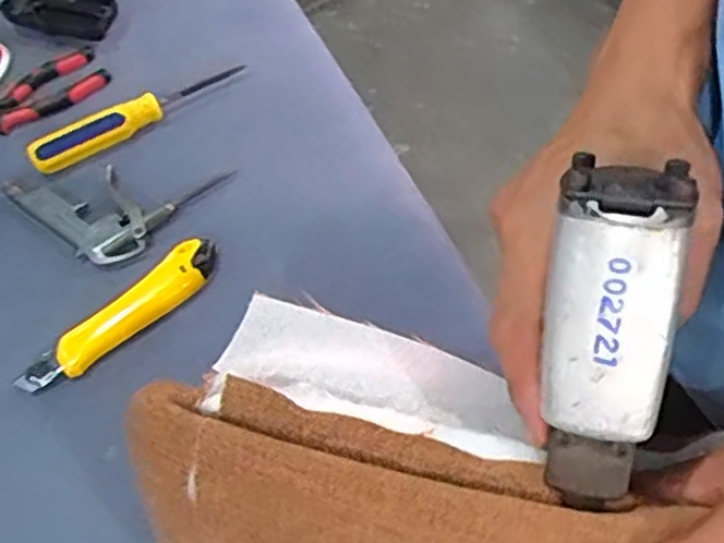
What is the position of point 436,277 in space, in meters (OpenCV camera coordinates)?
(0.059, 0.005, 0.603)

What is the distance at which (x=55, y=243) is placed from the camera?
1.979 ft

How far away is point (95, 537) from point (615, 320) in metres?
0.386

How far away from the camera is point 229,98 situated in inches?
26.70

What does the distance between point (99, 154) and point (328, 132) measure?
7.74 inches

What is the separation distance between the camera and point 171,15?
745 millimetres

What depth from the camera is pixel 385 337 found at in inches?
13.89

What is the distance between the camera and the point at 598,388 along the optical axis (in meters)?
0.258

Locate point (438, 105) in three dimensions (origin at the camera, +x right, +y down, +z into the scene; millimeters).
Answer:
(166, -360, 1655)

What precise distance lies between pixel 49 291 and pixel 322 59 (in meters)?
0.316

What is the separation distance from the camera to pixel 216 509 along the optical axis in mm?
345

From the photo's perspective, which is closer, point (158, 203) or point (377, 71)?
point (158, 203)

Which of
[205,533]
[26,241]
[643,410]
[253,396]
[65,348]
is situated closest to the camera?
[643,410]

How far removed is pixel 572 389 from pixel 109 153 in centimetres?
50.3

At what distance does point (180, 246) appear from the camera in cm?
58.1

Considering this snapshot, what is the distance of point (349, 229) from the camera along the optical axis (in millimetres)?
612

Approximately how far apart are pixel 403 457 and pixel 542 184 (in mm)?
123

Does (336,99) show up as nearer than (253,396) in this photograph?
No

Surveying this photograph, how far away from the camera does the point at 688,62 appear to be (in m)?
0.299

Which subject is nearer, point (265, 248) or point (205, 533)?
point (205, 533)

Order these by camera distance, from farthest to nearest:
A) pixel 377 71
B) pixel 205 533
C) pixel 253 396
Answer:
pixel 377 71
pixel 205 533
pixel 253 396

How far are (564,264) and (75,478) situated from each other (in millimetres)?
393

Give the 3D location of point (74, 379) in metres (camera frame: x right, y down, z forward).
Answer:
(-0.207, 0.078, 0.549)
